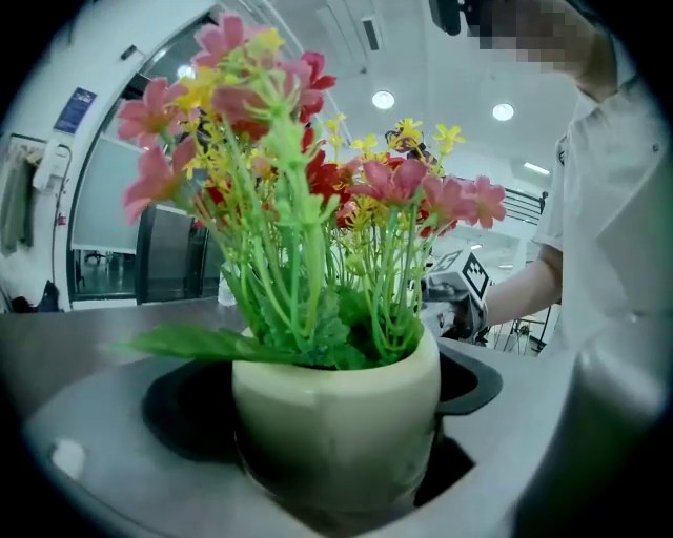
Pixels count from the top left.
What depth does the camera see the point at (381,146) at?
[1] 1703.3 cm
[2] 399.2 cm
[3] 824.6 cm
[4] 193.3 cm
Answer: 2
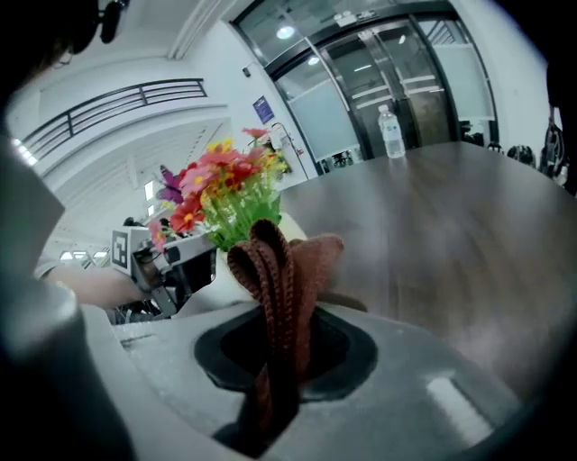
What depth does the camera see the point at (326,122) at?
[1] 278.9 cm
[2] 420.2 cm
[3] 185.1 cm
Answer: 3
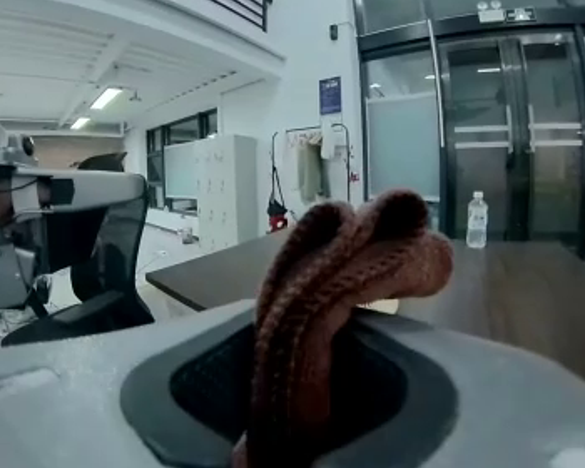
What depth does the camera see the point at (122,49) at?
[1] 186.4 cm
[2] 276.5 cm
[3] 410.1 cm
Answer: 1
